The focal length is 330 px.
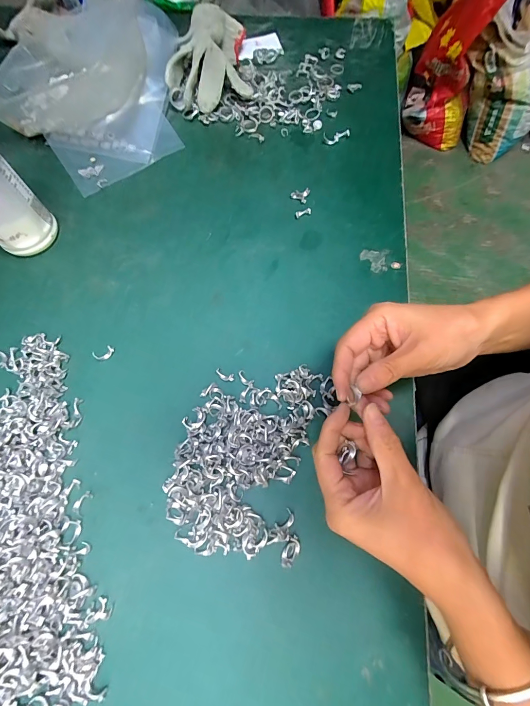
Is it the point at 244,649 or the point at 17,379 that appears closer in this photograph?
the point at 244,649

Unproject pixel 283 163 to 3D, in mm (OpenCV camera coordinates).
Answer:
(24, -251, 438)

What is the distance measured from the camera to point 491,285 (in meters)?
1.175

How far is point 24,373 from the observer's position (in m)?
0.337

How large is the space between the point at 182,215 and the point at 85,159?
157mm

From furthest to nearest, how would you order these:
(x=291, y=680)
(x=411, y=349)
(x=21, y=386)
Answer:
(x=21, y=386) > (x=291, y=680) > (x=411, y=349)

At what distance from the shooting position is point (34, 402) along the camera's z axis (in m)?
0.321

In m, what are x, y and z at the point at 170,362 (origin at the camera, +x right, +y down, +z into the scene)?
(-0.097, 0.010, 0.345)

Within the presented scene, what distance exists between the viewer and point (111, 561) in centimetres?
28.6

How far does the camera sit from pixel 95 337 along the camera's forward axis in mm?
353

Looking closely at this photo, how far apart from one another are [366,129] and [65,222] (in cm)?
41.0

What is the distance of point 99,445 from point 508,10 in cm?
177.3

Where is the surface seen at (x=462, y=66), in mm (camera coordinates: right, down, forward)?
(725, -1055, 1215)

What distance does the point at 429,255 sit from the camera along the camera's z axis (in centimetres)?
121.6

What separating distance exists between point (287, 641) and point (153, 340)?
288 mm

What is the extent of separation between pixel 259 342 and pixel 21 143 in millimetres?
434

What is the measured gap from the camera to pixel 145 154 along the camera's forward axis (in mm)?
443

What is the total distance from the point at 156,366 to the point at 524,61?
1767 mm

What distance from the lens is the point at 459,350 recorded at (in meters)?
0.228

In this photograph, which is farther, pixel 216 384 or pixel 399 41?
pixel 399 41

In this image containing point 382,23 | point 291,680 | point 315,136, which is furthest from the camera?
point 382,23

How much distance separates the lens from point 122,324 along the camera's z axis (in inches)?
14.13

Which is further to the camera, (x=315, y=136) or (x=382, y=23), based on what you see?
(x=382, y=23)
